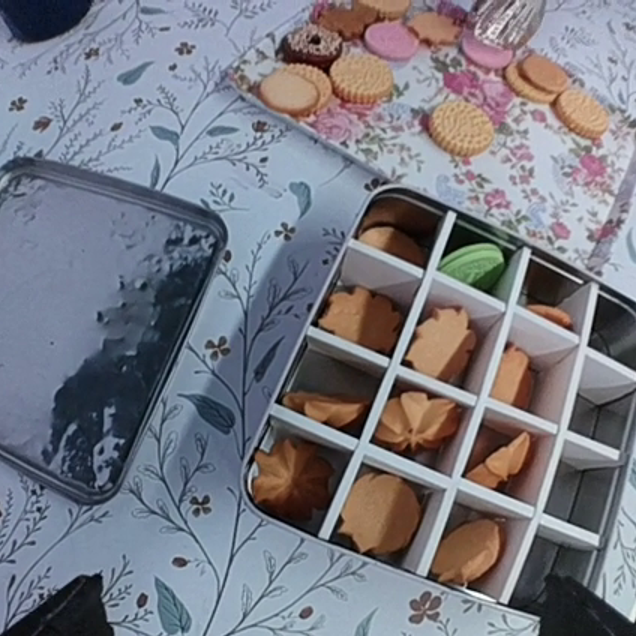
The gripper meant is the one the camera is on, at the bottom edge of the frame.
Still short of the green cookie at <474, 266> after the jaws advance 100 mm straight ahead? Answer: yes
How far from the tips of my gripper is the tray at <564, 495> in mm? Reply in plain English. Answer: approx 229 mm
How far must the end effector travel sideways and vertically to aim directly at the green cookie at <474, 266> in mm? Reply in plain English. Answer: 80 mm to the right and 16 mm up in the end effector's frame.
